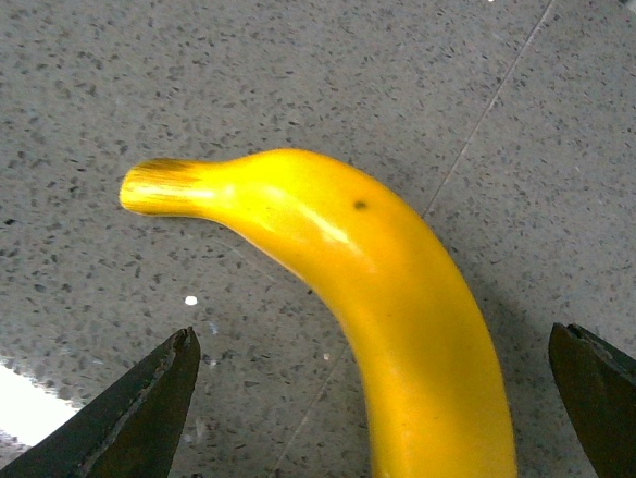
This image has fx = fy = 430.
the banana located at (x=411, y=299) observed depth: 11.0 centimeters
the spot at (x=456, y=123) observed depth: 17.2 centimeters
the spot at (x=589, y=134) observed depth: 18.4 centimeters
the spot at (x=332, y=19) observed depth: 17.2 centimeters
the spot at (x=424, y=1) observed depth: 18.4 centimeters
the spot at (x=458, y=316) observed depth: 11.2 centimeters
